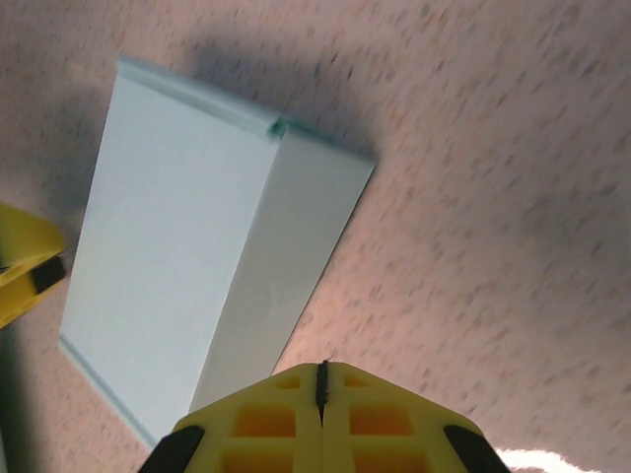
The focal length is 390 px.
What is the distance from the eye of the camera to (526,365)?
12.6 centimetres

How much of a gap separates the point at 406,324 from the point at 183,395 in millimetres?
93

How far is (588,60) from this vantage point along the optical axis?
115mm

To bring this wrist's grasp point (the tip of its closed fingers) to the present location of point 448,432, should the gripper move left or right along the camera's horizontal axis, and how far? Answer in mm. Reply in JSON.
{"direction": "right", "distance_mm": 19}

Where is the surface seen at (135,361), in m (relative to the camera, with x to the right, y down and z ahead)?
(-0.081, 0.054, 0.171)

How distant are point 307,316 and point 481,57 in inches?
4.77

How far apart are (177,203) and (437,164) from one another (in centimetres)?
10.0

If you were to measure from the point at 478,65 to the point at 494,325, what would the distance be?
8.9cm

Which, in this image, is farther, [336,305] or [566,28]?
[336,305]

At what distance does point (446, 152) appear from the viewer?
0.138m

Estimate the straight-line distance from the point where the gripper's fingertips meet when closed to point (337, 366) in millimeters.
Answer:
10

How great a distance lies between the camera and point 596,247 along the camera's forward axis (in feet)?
0.379

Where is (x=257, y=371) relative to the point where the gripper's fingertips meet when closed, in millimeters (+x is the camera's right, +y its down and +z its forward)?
(-28, 25, 83)

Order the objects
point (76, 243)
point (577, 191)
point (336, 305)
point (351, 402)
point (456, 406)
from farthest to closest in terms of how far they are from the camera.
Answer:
point (76, 243) > point (336, 305) > point (456, 406) > point (577, 191) > point (351, 402)

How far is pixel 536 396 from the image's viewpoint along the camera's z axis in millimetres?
125

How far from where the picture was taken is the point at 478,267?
13.4cm

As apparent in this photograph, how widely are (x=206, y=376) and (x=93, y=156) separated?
0.189 meters

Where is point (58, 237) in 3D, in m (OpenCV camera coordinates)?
(-0.137, -0.001, 0.203)

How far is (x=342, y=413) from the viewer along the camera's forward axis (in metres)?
0.066

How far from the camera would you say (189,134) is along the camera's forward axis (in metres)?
0.147

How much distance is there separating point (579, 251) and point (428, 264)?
47 mm

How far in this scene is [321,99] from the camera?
0.164 metres

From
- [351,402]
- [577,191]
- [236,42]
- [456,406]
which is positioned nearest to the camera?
[351,402]

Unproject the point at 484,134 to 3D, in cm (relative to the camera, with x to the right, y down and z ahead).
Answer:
(5.7, -3.6, 13.1)

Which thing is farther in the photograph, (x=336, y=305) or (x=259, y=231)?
(x=336, y=305)

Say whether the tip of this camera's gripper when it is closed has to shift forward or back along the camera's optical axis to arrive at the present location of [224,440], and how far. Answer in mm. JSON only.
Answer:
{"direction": "back", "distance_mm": 34}

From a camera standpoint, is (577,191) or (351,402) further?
(577,191)
